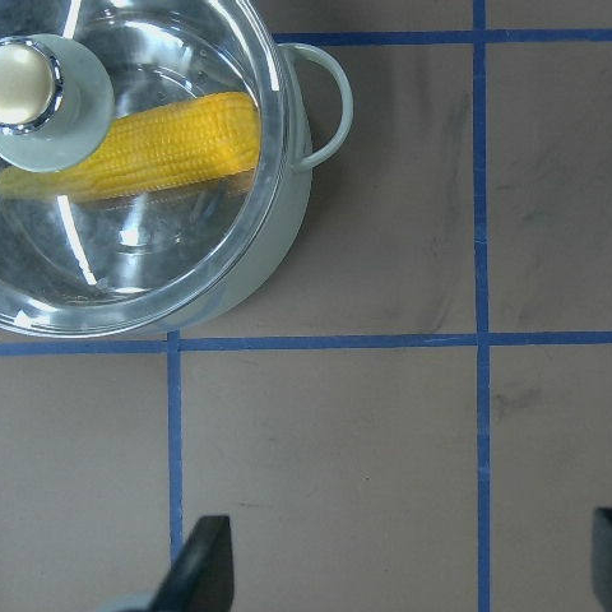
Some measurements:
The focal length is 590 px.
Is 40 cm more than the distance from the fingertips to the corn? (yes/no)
Yes
